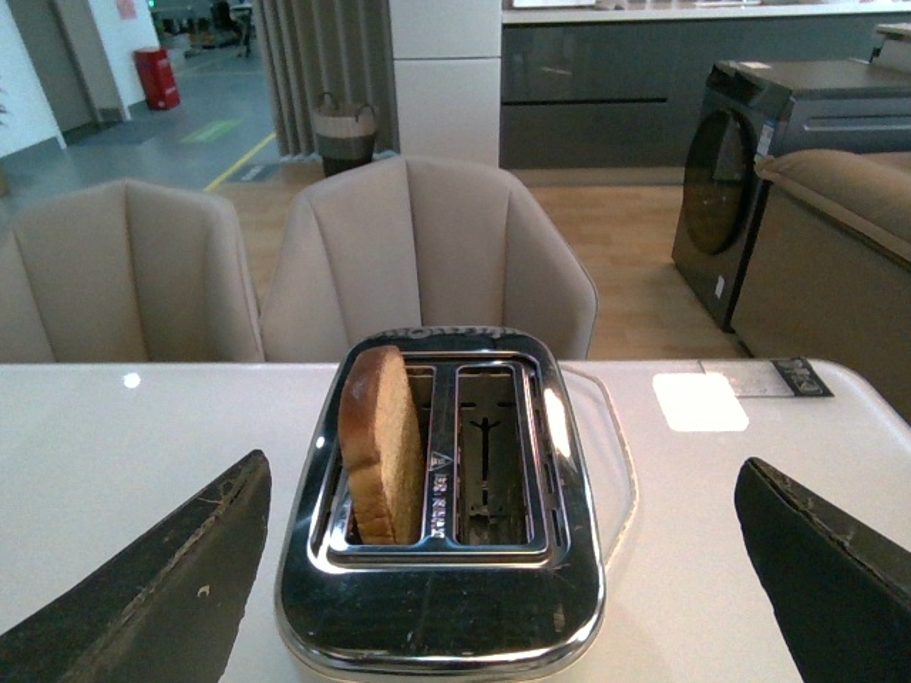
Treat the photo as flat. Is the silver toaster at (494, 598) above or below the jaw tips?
below

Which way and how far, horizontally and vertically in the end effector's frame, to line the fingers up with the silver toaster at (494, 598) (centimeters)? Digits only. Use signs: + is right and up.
0.8, -14.1

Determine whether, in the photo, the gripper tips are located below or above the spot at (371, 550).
above

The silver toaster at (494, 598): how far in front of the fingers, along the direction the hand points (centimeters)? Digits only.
7.8

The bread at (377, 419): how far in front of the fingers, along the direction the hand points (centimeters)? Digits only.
15.6

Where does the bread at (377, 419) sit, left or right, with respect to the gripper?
left

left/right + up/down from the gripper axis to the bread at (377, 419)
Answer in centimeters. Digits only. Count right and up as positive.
-4.8, -10.6

